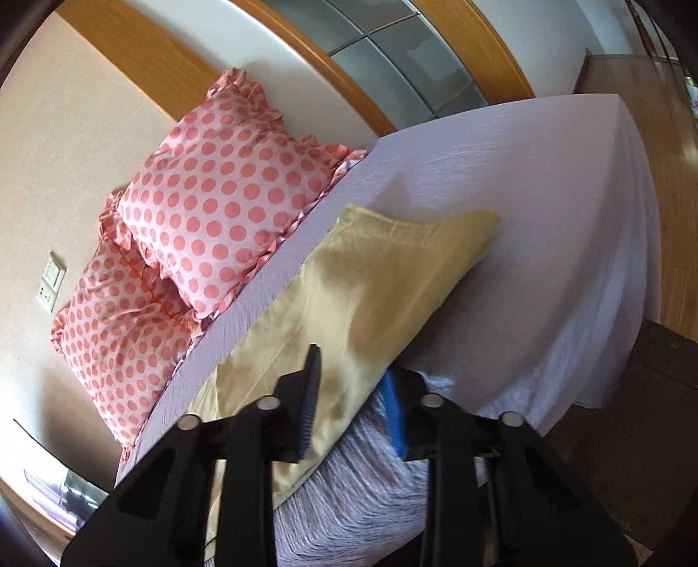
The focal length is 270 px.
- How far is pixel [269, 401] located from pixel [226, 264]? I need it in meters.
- Around 0.393 meters.
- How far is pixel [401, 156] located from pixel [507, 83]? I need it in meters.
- Around 1.278 meters.
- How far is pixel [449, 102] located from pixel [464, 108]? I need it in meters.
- Around 0.107 meters.
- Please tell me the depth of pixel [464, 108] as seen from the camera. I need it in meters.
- Somewhere near 1.070 meters.
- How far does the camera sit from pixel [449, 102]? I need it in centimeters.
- Estimated at 103.4 centimeters.
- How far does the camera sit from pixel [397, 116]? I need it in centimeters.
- 96.9 centimeters.
